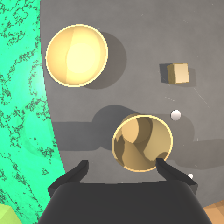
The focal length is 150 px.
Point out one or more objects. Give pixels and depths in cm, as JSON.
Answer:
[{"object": "bowl", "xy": [76, 55], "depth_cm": 26.3}, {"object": "cup", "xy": [141, 142], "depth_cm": 28.5}, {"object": "coin", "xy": [175, 115], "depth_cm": 27.7}, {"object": "block", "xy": [178, 73], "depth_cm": 23.0}]

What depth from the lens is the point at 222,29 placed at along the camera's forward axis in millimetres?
240

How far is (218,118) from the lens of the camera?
0.277 m

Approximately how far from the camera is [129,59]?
0.868ft

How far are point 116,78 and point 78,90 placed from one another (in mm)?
77

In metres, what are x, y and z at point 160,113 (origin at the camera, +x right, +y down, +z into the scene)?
(0.094, 0.003, 0.280)

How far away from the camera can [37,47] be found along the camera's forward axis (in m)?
0.914

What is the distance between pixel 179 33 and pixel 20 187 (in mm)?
1623

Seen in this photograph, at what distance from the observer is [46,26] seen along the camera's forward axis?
257 millimetres

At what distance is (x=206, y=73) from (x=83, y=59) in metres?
0.253

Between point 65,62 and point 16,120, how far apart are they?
1.014 meters

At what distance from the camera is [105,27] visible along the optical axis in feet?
0.838

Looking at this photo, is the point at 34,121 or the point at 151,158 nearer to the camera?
the point at 151,158

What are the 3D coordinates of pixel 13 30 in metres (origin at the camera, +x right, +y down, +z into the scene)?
(-0.797, -0.651, 0.890)

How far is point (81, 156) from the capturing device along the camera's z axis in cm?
30.1

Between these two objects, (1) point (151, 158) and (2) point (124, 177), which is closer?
(1) point (151, 158)

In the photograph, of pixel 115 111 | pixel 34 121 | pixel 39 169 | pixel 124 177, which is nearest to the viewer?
pixel 115 111

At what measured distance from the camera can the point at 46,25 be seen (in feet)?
0.841
